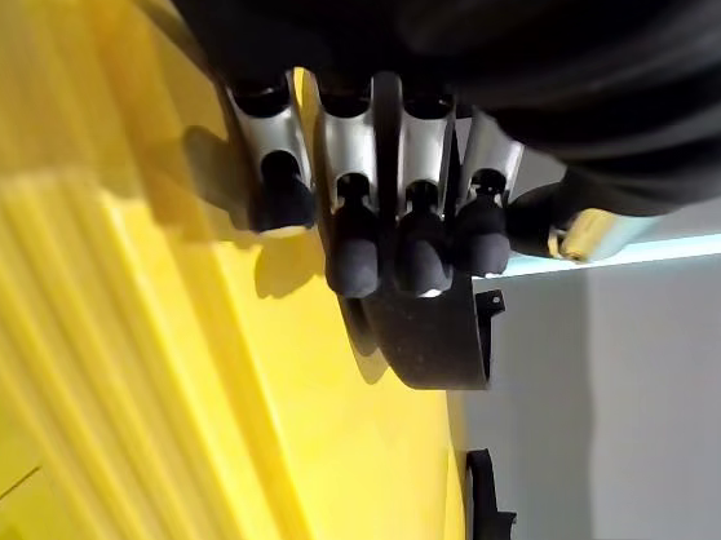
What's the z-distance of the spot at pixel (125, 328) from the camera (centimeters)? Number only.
8.1
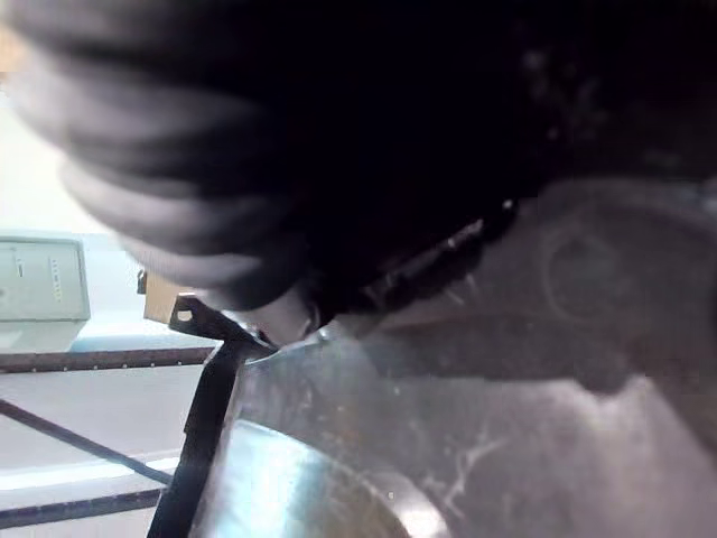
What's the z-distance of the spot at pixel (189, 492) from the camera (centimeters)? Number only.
13.4
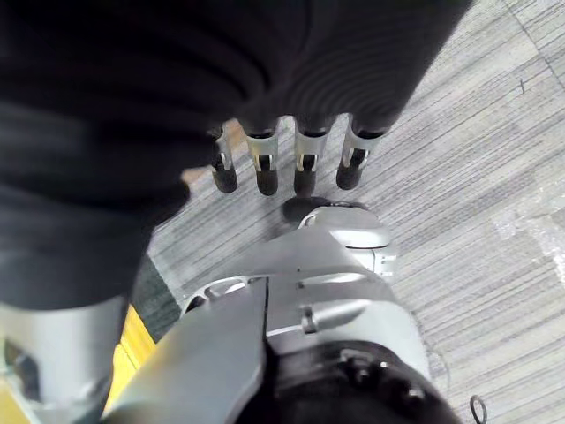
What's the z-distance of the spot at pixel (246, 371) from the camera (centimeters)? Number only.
8.2
